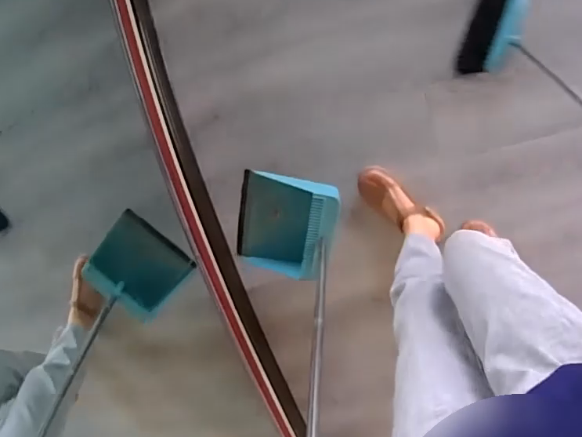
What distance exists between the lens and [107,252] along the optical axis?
3.884 feet

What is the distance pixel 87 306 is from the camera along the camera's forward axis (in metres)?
1.28

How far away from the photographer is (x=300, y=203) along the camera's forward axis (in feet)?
3.51

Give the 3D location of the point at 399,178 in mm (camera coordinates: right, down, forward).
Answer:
(269, -101, 1178)

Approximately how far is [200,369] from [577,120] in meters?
1.34

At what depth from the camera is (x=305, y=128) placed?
3.892 ft

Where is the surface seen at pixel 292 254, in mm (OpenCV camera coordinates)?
(2, 83, 1117)

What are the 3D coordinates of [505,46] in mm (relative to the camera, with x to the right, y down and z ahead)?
(486, -408, 993)

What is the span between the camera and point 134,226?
118.4cm

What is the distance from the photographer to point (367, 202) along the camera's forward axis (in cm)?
117.3

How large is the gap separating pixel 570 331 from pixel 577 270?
821 mm

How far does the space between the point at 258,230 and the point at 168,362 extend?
618 millimetres

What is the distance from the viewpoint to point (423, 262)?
0.94m

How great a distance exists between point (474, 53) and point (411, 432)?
2.809 ft

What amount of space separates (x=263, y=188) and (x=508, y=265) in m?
0.61

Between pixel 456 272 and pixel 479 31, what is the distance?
65.7 cm

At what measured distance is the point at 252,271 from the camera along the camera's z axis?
4.117ft

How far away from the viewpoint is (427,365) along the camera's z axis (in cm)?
66.8

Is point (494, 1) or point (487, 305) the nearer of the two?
point (487, 305)
